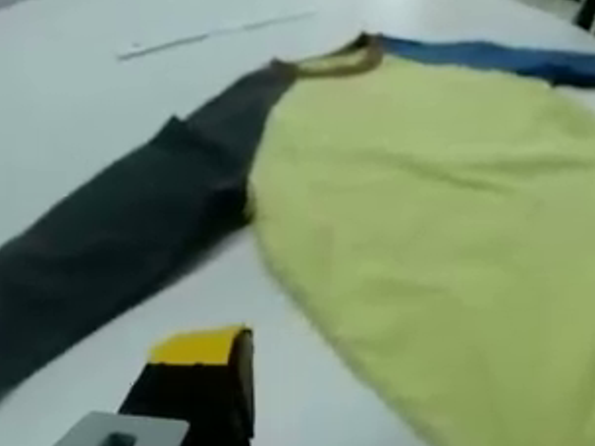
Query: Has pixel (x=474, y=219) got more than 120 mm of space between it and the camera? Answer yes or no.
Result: yes
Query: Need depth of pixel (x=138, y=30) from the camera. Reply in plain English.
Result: Pixel (x=138, y=30) sits about 534 mm away.
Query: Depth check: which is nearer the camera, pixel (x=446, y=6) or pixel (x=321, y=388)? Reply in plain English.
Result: Closer: pixel (x=321, y=388)
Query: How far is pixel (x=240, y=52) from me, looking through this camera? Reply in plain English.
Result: Its depth is about 462 mm.
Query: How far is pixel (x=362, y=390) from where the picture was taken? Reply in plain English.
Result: It's 193 mm away.
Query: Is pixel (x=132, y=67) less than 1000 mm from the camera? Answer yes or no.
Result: yes
